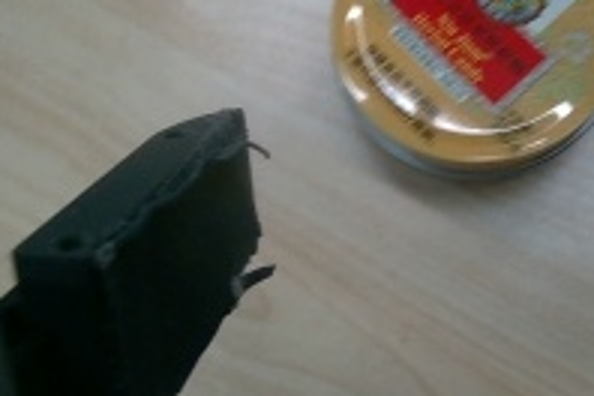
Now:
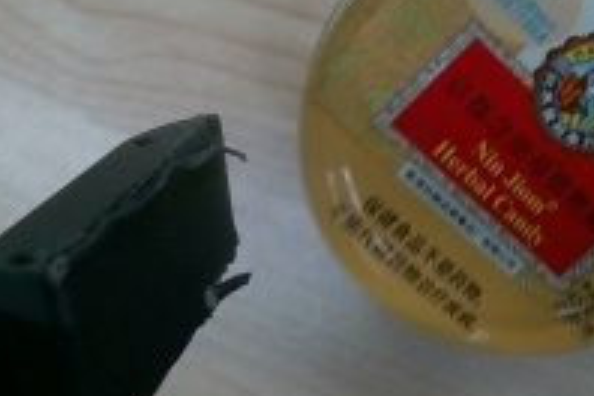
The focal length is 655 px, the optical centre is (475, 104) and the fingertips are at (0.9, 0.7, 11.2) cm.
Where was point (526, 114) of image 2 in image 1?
[470, 0]
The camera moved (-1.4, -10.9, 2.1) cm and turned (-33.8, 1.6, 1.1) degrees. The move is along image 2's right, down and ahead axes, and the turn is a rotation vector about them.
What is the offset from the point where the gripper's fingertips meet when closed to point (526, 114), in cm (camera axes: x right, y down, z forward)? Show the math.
In image 1: (470, 0)
Lens distortion: small
Without the rotation = (470, 0) rotated by (33.8, -1.6, -1.1) degrees = (439, -503)
Parallax in y = -503 - 114 = -617 px
Pixels from centre = -503 - 104 = -607 px
Depth = (focal length * move down - pixels from centre * move ahead) / parallax = (655 * (-10.9) - (-607) * 2.1) / (-617) = (-7139.5 - (-1274.7)) / (-617) = -5864.8 / (-617) = 9.5 cm
Right of the camera = (x - centre x) * depth / focal length = (526 - 475) * 9.5 / 655 = 0.7 cm
Down from the camera = (y - centre y) * depth / focal length = (114 - 104) * 9.5 / 655 = 0.1 cm
From the fingertips = (right, down, depth) - fingertips = (0.7, 0.1, 9.5) - (0.9, 0.7, 11.2) = (-0.2, -0.6, -1.7) cm
Between the fingers? maybe
